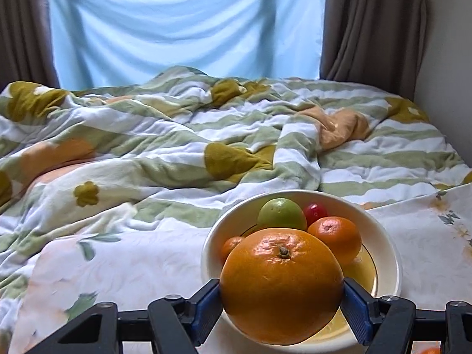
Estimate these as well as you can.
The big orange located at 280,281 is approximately 2 in in width.
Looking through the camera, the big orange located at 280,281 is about 5 in away.
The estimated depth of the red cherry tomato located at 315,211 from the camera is 13 in.
